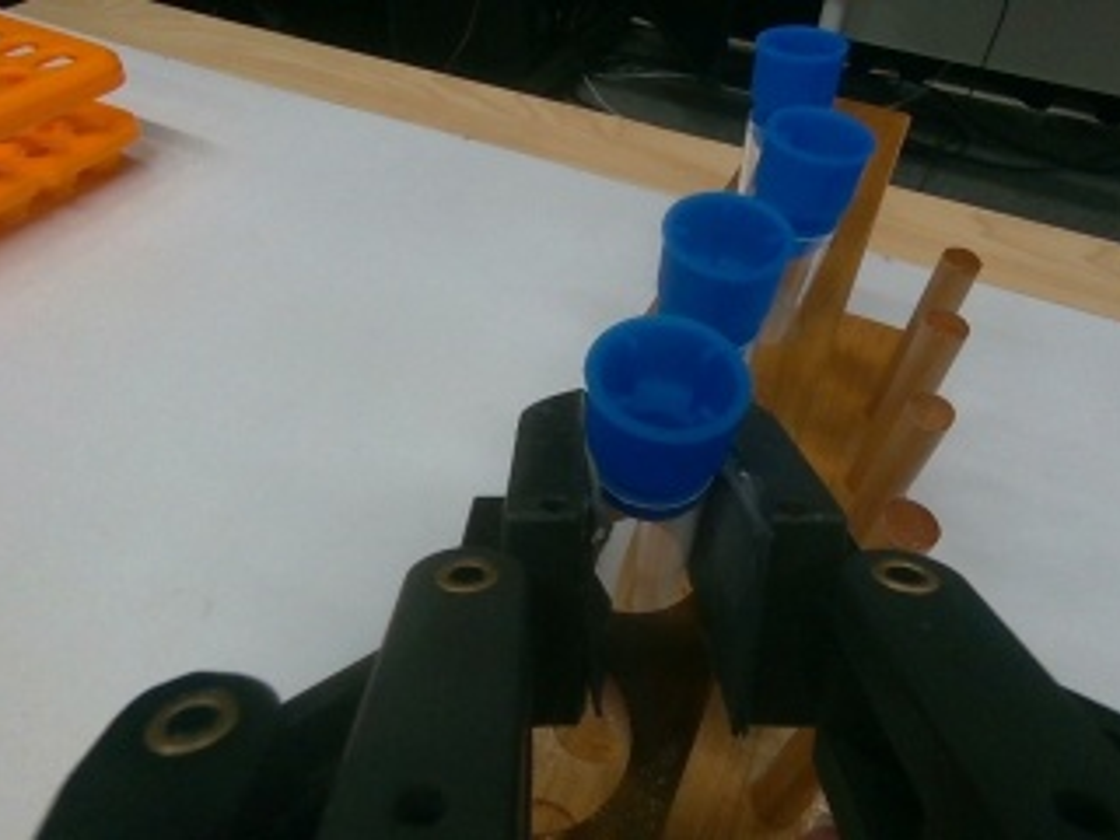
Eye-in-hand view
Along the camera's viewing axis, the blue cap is 0.079 m out.
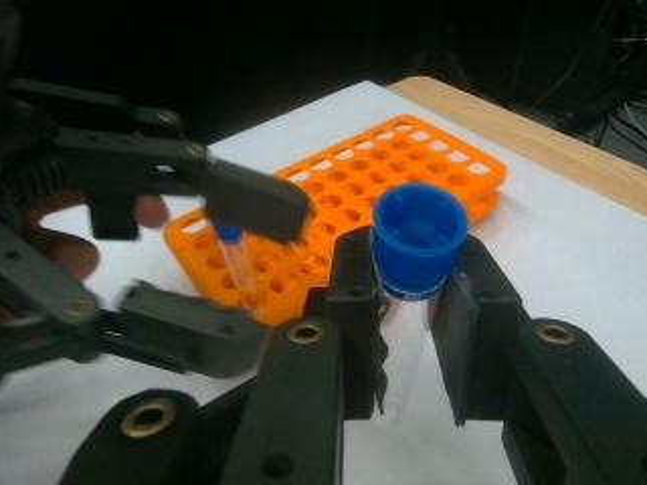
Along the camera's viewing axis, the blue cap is 0.084 m out.
